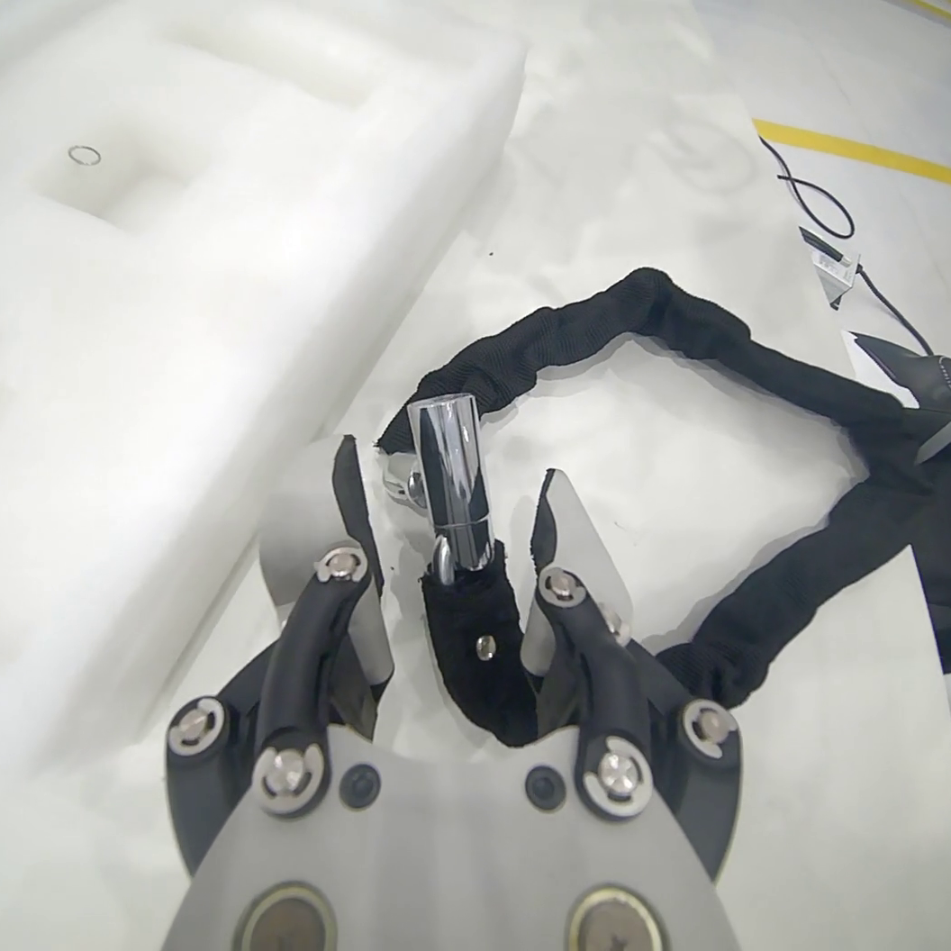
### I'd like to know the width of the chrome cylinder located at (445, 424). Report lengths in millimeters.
About 17 millimeters

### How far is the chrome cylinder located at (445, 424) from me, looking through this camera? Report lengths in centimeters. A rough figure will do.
About 12 centimeters

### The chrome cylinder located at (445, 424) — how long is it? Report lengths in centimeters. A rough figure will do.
About 5 centimeters

